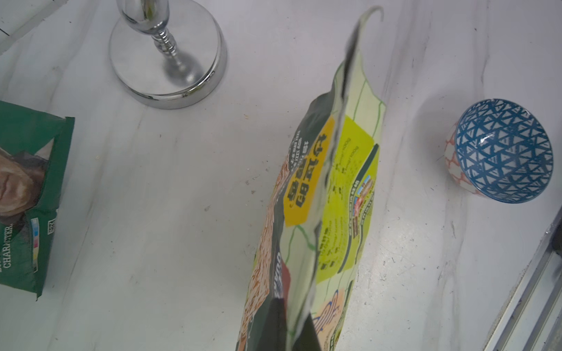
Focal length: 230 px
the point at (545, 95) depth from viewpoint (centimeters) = 36
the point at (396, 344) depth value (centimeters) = 28
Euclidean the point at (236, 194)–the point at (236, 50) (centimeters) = 19
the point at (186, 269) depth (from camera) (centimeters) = 27
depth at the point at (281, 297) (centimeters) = 7
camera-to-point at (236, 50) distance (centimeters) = 32
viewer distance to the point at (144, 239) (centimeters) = 27
